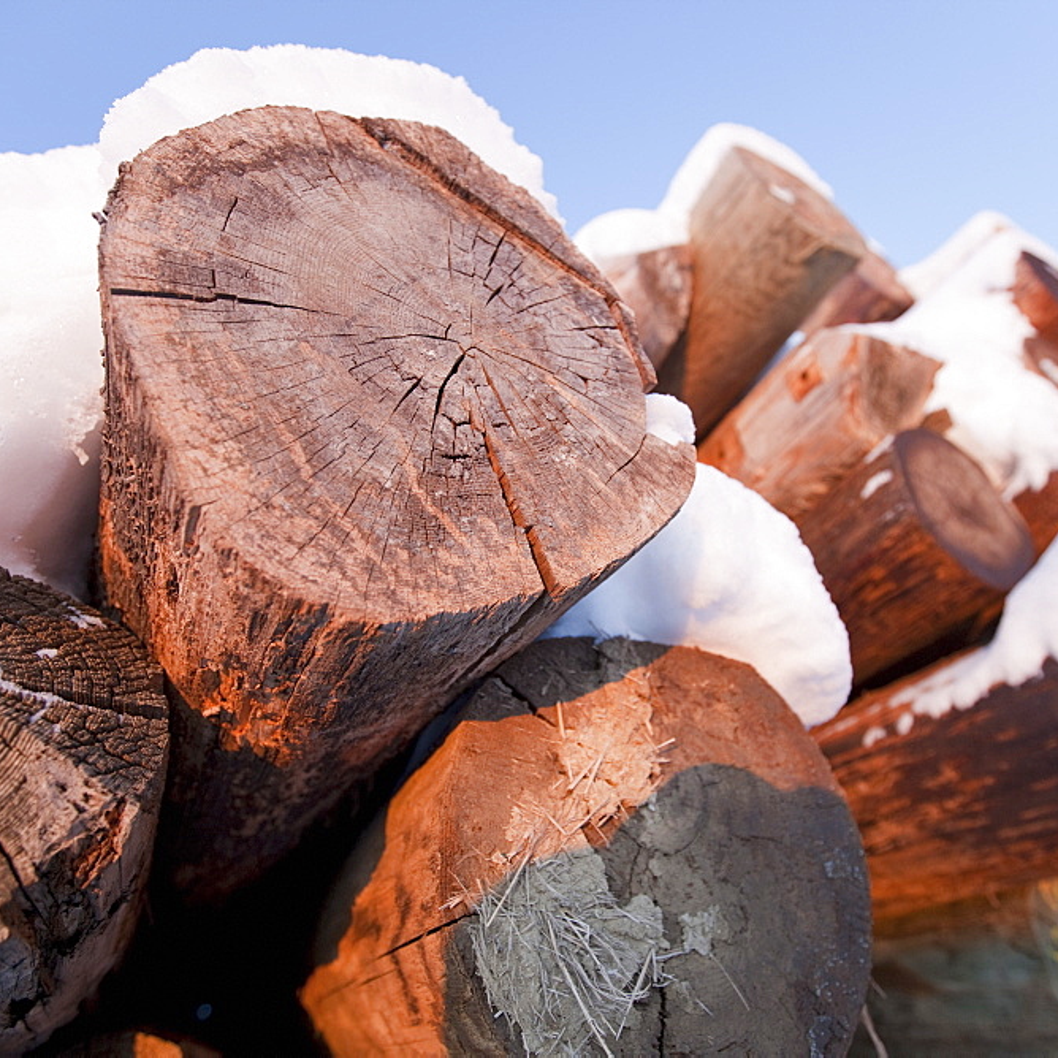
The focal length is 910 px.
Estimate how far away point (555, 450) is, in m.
0.478
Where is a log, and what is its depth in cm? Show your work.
Location: (347, 450)
Endpoints: (246, 881), (398, 127)
Span in the image = √((398 - 246)² + (881 - 127)²) = 769 px
Physical span ≈ 38.0 cm
Depth = focal length · physical span / span in the image = 910 · 38.0 / 769 = 45.0 cm
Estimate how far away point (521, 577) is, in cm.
43.6
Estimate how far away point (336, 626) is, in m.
0.399
